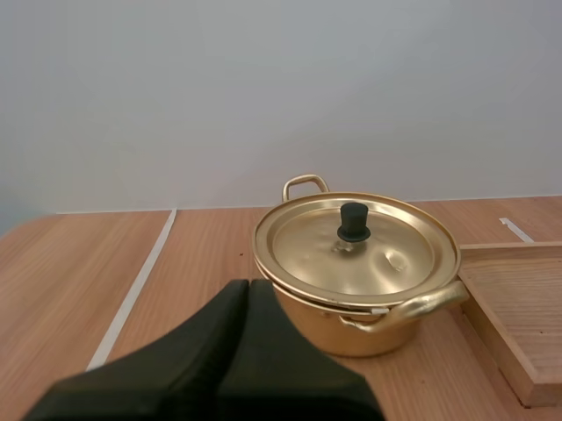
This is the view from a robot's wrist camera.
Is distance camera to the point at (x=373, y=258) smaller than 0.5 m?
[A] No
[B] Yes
B

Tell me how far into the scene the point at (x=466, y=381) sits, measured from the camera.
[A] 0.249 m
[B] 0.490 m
A

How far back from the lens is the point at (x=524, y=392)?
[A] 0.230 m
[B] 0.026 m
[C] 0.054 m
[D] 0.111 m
A

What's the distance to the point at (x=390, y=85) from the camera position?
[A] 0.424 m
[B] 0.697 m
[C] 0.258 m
A

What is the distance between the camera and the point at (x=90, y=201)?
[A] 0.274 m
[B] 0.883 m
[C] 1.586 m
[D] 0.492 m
D

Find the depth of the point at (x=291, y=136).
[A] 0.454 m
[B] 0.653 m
A

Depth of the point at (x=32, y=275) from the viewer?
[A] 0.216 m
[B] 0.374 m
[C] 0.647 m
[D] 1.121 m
B

